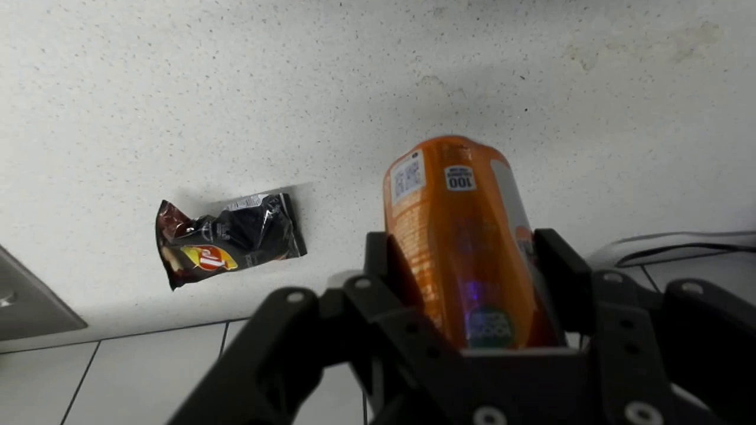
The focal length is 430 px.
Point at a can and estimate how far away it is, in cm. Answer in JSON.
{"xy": [458, 207], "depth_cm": 14.0}
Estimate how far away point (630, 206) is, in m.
0.52
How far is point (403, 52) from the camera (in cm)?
37.4
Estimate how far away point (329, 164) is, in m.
0.45
